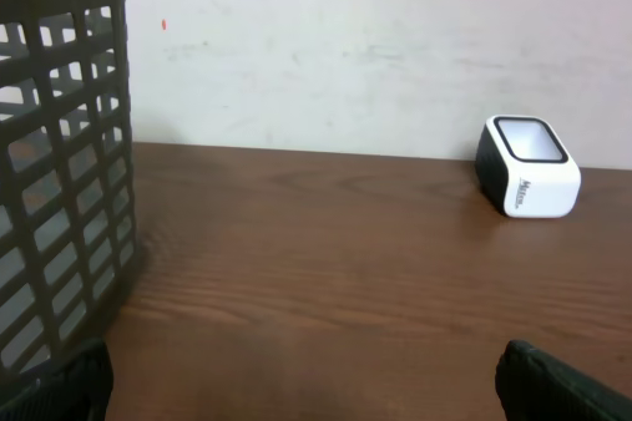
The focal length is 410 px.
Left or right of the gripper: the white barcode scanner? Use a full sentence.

To line up with the white barcode scanner, the gripper must shift right.

